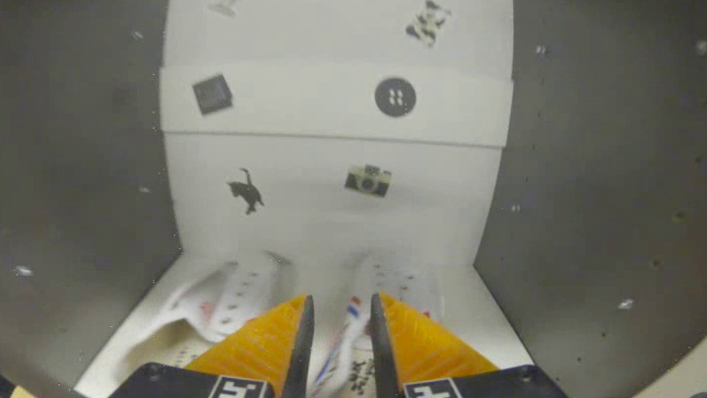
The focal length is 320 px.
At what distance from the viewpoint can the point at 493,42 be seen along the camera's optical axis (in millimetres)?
264

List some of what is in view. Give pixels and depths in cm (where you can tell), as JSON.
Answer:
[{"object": "white back wall", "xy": [334, 138], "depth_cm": 30.0}, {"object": "cat", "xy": [246, 192], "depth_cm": 32.0}, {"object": "white cabinet floor", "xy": [490, 325], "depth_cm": 27.4}, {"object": "shoe cabinet", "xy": [27, 138]}]

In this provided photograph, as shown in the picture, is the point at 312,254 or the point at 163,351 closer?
the point at 163,351

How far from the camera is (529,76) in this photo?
0.250 m

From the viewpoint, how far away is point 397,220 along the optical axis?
34.0 cm

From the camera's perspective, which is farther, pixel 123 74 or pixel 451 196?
pixel 451 196

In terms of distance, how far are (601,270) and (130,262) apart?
37.5 cm

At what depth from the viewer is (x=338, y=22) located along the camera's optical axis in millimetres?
254

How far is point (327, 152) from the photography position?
0.306 metres

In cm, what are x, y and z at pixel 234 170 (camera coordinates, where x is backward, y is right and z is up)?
(-31.0, -12.0, 3.2)

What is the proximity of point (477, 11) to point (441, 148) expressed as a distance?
0.550ft

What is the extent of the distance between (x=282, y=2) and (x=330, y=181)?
0.685ft

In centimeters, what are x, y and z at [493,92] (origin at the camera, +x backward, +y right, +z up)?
(-28.5, 14.2, 12.0)

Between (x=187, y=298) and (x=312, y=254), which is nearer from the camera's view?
(x=187, y=298)

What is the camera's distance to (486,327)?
0.272m

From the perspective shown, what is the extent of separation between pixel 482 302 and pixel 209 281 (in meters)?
0.267

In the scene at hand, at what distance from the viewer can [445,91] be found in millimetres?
284

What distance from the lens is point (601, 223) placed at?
0.553 ft
